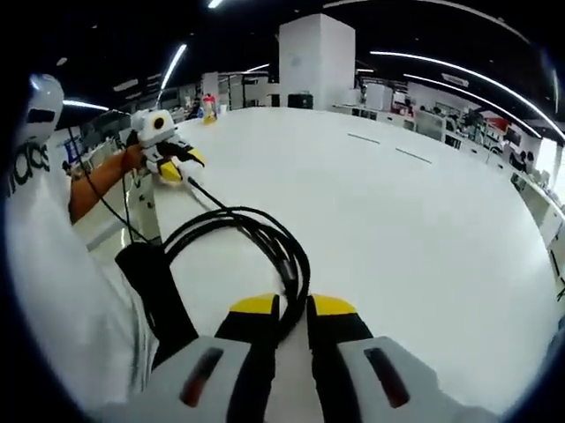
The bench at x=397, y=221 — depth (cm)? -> Roughly 20.1 cm from the viewpoint.
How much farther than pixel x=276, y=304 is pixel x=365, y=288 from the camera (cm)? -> Depth difference is 3.5 cm.
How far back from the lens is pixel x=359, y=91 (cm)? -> The camera is 236.6 cm from pixel x=359, y=91.
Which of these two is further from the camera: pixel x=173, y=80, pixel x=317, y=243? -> pixel x=173, y=80
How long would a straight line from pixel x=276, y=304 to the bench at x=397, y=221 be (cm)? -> Best guess: 17.6 cm.
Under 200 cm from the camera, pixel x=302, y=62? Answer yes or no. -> no
